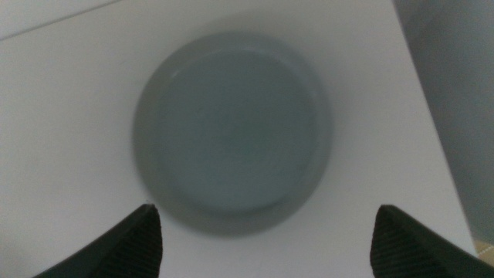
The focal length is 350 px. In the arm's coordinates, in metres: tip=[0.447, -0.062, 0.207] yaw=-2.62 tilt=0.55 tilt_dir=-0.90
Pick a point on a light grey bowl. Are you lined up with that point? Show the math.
Light grey bowl: at (232, 124)
Going straight down, the gripper lands at: (274, 218)
Offset right in the picture ≈ -0.037 m
Offset up in the picture ≈ 0.086 m
Picture right, in the arm's axes = (cos(yaw), sin(yaw)) = (cos(-2.62), sin(-2.62)) = (-0.867, -0.498)
Picture up, in the arm's axes = (-sin(yaw), cos(yaw)) = (0.498, -0.867)
Move = offset right · picture right + offset up · picture up = -0.037 · (-0.867, -0.498) + 0.086 · (0.498, -0.867) = (0.075, -0.056) m
Goal = tip + move = (0.447, -0.062) + (0.075, -0.056) = (0.522, -0.118) m
Length of the move = √(0.075² + (-0.056)²) = 0.094 m
Lined up (within 0.02 m)? 0.094 ≥ 0.02, so no
